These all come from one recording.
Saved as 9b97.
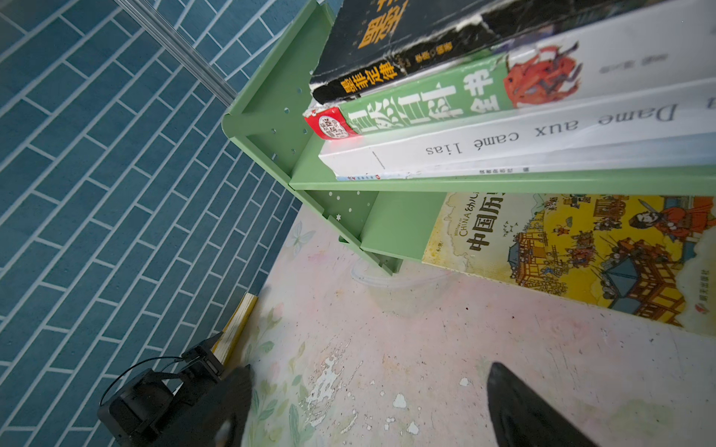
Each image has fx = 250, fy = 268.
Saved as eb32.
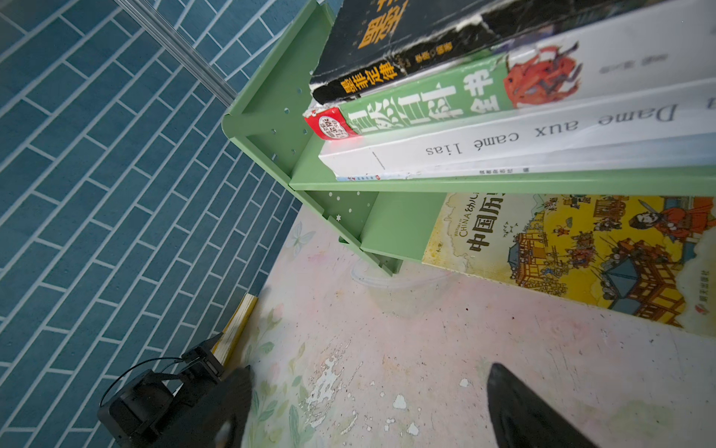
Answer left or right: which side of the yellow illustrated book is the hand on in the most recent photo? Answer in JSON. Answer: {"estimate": "left"}
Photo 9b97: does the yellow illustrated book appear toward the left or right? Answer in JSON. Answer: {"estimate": "right"}
